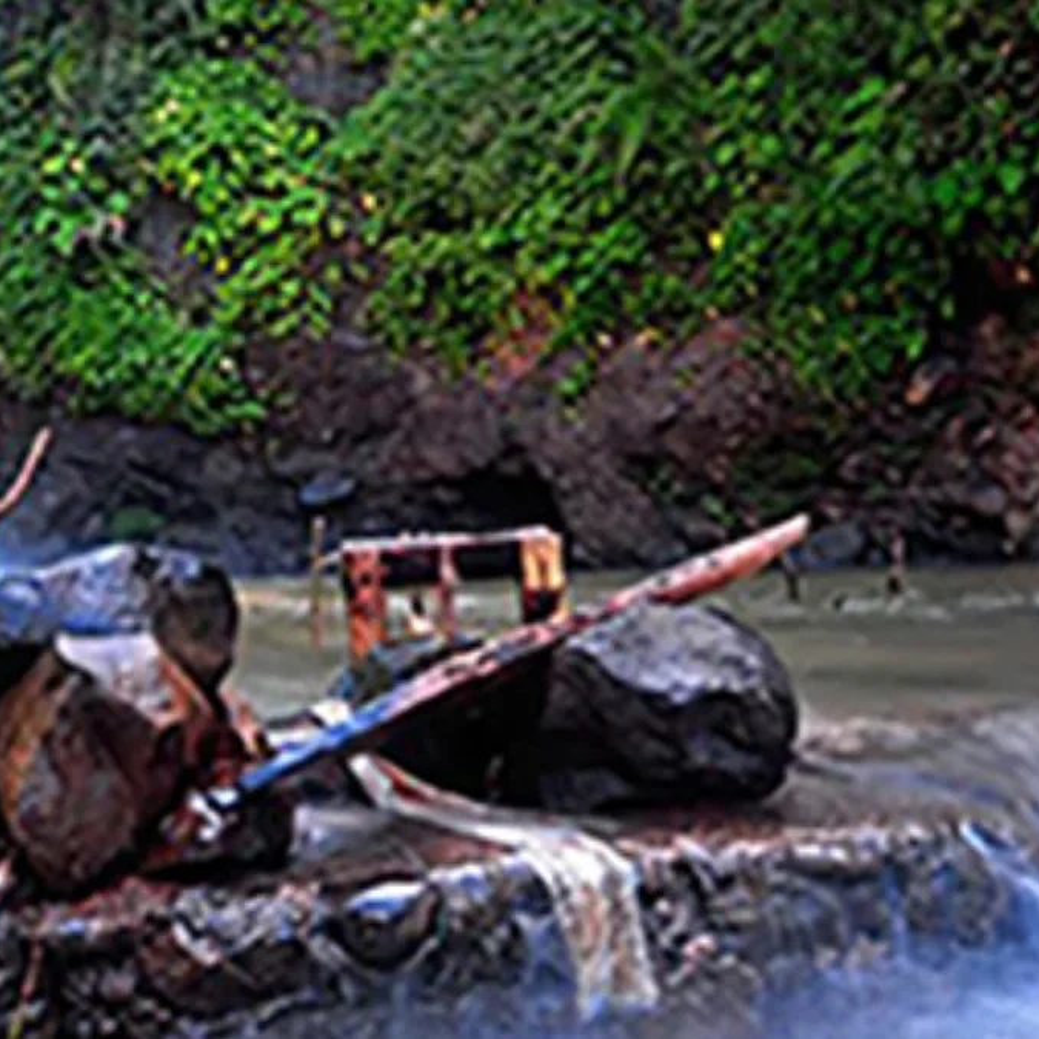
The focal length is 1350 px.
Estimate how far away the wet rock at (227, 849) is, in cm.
311.3
